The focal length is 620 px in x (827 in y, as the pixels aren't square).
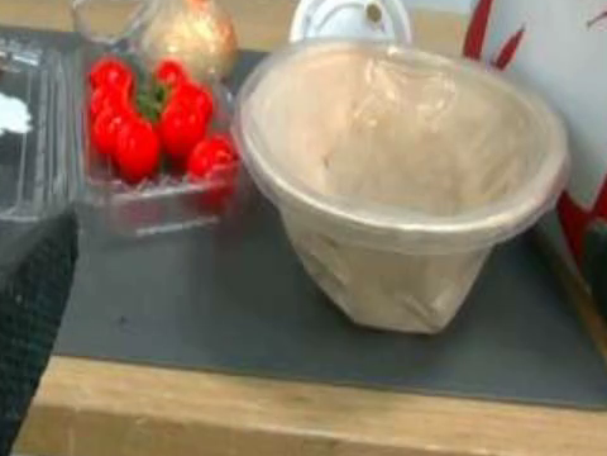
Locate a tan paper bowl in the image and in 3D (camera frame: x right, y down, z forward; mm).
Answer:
[401, 172], at (53, -23, 339)

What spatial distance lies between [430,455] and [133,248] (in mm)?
171

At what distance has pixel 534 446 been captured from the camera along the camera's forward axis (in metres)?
0.24

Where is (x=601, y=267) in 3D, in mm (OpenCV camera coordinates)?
(54, 5, 113)

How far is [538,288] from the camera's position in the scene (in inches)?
12.78

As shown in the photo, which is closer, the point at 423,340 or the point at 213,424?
the point at 213,424

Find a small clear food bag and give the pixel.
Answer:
(182,31)

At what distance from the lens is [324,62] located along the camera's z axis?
1.198ft

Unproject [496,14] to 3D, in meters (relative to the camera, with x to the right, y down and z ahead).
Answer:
(0.125, -0.104, 0.402)

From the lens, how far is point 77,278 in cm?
29.7

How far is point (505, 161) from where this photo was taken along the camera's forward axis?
11.64 inches

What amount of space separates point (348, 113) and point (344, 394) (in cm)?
15.2

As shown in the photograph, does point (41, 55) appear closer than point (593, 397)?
No

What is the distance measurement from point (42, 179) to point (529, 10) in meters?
0.28

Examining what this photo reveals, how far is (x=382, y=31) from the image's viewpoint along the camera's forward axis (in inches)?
17.06

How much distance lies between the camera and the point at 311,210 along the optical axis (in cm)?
21.9

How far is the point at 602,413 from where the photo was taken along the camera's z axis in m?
0.26

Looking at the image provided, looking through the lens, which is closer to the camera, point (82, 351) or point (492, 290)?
point (82, 351)

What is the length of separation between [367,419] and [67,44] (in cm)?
45.6
